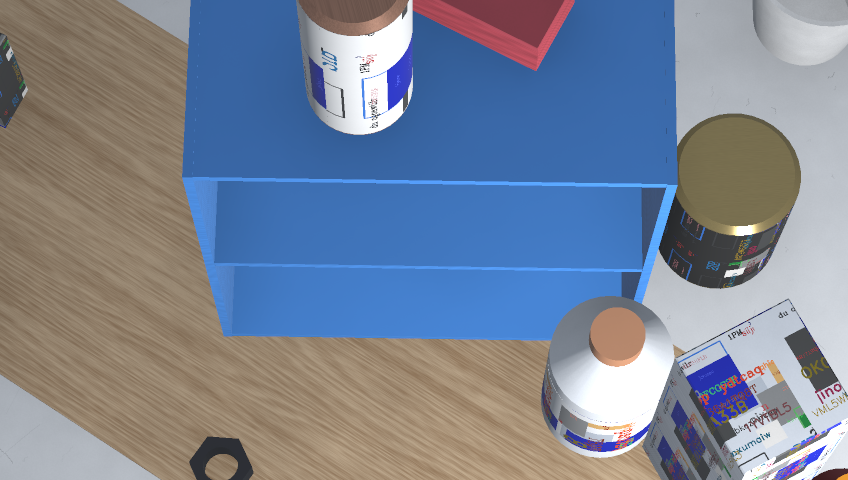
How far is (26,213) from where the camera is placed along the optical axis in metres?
1.515

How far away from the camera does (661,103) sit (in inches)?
48.65

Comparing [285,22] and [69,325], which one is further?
[69,325]

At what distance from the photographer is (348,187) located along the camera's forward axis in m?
1.368

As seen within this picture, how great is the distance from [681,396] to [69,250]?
40.9 cm

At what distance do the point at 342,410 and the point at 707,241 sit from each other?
0.240m

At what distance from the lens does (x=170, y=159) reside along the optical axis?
1.526 meters

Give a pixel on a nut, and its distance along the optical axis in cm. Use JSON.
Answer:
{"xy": [217, 448], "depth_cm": 145.4}

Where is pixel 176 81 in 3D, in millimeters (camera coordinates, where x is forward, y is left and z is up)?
(1542, 154, 98)

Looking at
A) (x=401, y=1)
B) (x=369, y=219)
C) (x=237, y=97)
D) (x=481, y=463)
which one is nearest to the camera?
(x=401, y=1)

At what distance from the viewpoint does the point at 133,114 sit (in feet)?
5.038

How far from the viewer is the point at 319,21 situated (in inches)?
43.57

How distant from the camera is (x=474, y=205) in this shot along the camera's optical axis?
136.5cm

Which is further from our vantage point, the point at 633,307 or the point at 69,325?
the point at 69,325

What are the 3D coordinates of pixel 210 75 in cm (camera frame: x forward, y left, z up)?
(124.0, 10.7, 8.2)

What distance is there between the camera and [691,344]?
58.74 inches

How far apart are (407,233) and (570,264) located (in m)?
0.091

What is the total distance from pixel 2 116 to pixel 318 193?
0.831 feet
